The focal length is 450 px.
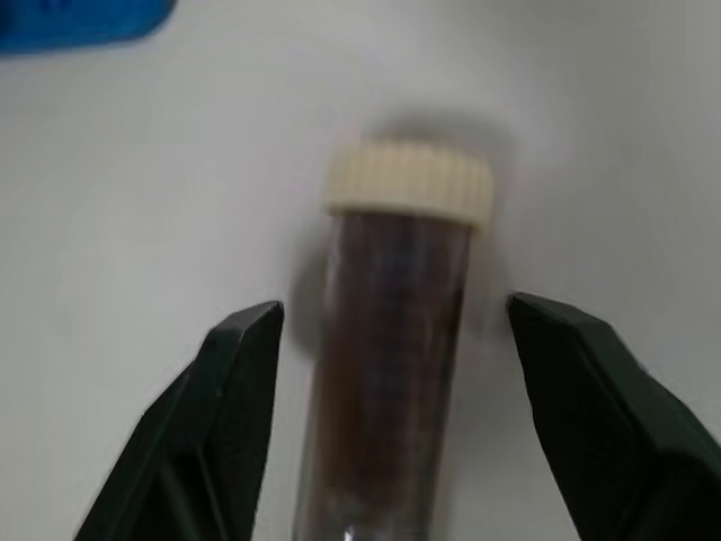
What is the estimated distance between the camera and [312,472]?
0.294 ft

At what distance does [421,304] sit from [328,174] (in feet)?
0.102

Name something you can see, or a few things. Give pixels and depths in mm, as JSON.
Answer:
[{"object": "dark brown tube", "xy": [397, 372], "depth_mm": 81}]

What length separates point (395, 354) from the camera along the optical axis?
3.18 inches

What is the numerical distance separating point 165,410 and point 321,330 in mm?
35

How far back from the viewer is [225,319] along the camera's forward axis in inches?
3.31

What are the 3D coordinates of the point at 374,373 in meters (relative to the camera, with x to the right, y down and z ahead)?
(0.004, 0.018, 0.081)

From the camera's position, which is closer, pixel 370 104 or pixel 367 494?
pixel 367 494

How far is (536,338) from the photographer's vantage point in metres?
0.085

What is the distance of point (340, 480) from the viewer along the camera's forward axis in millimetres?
84

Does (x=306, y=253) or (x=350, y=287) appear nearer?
(x=350, y=287)

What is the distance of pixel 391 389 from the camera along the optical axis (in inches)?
3.19

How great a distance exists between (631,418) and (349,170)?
0.197 feet

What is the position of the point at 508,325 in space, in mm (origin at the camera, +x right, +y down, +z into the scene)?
(35, 11, 98)

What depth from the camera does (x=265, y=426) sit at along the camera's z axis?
0.085 m

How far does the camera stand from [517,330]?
0.304 ft

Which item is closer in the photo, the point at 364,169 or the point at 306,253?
the point at 364,169
